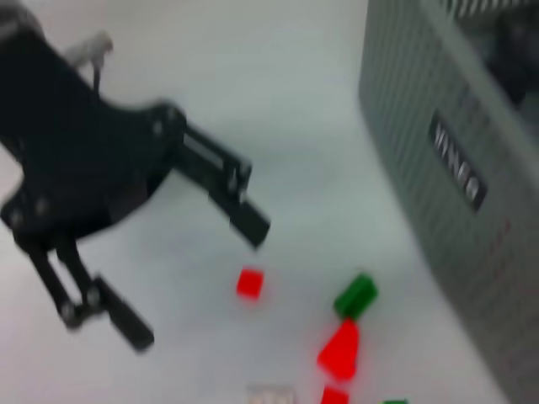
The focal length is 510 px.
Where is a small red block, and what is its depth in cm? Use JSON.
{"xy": [251, 278], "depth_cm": 34.4}
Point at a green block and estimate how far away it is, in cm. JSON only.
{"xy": [354, 300], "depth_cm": 33.2}
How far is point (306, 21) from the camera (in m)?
0.472
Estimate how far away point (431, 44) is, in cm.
26.8
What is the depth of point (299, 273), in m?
0.354
